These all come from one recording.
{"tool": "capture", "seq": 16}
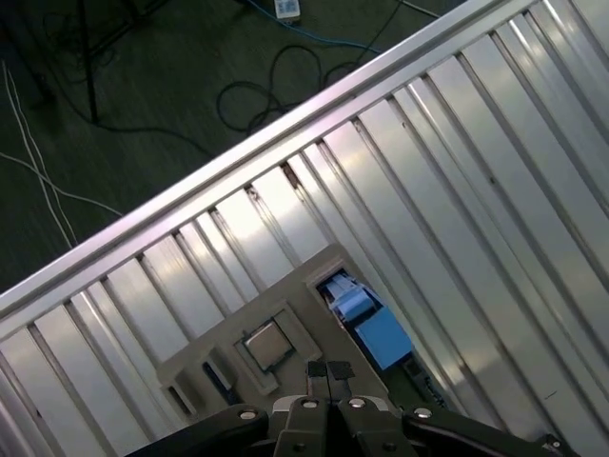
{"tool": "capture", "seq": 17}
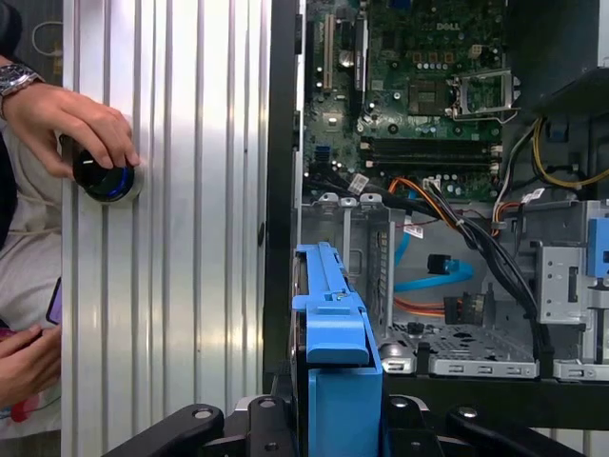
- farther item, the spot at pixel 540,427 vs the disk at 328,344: spot at pixel 540,427
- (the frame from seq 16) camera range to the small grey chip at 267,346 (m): 0.333
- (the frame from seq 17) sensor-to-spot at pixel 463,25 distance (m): 0.435
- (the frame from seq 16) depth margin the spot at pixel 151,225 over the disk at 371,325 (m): 0.161
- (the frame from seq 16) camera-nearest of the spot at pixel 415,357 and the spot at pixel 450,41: spot at pixel 415,357
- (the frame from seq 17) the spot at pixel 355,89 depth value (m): 0.375
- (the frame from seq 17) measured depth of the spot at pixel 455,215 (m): 0.382
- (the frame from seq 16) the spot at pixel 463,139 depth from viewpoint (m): 0.363
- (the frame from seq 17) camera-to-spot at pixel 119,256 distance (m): 0.475
